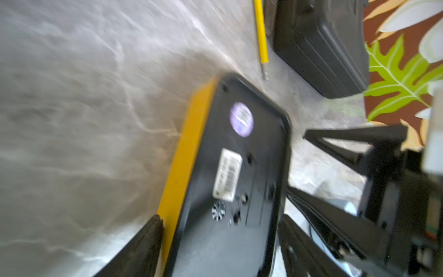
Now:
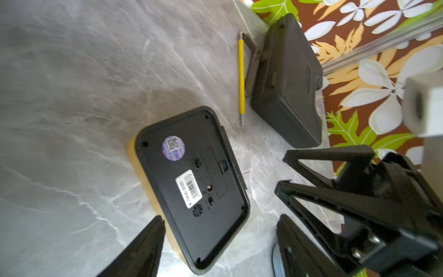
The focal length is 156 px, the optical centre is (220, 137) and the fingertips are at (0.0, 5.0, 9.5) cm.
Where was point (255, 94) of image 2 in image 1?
[278, 28]
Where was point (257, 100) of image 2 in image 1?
[285, 37]
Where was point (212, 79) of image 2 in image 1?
[216, 14]
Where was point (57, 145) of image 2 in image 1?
out of view
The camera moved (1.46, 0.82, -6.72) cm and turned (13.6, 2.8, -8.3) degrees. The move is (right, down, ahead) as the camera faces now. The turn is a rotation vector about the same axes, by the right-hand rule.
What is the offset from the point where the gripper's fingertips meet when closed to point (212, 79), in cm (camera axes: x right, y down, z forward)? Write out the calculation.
Same point in image 1: (216, 14)
Lens distortion: small
With the camera's turn undone = (216, 14) rotated by (-13.6, -2.8, 8.3) degrees = (222, 65)
Shift in y = 65 - 79 = -14 px
Pixels from centre = 65 - 137 = -72 px
Depth = (focal length * move down - pixels from centre * move ahead) / shift = (156 * 0.82 - (-72) * (-6.72)) / (-14) = (127.92 - 483.84) / (-14) = -355.92 / (-14) = 25.4 cm
Right of the camera: about -1.3 cm
Down from the camera: about -8.7 cm
From the fingertips = (right, down, depth) - fingertips = (-1.3, -8.7, 25.4) - (0.0, 5.0, 9.5) = (-1.3, -13.7, 15.9) cm
Is that point where the fingertips would close? no
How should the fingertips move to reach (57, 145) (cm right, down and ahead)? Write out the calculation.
Same point in image 1: out of view, so can't triangulate
Depth: about 12.9 cm
Right of the camera = (x - centre x) * depth / focal length = (57 - 220) * 12.9 / 156 = -13.5 cm
Down from the camera = (y - centre y) * depth / focal length = (145 - 137) * 12.9 / 156 = 0.7 cm
From the fingertips = (right, down, depth) - fingertips = (-13.5, 0.7, 12.9) - (0.0, 5.0, 9.5) = (-13.5, -4.3, 3.4) cm
Is that point where the fingertips would close? no
